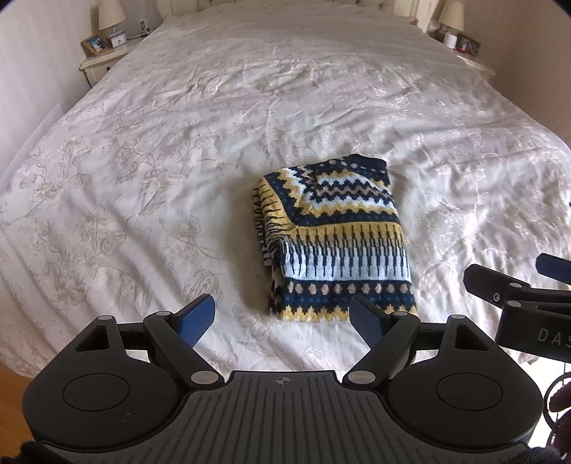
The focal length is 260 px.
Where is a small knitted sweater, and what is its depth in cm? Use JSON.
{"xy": [331, 239], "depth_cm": 33.0}
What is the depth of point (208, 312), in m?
0.13
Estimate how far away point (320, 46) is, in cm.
79.0
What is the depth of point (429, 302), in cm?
32.3
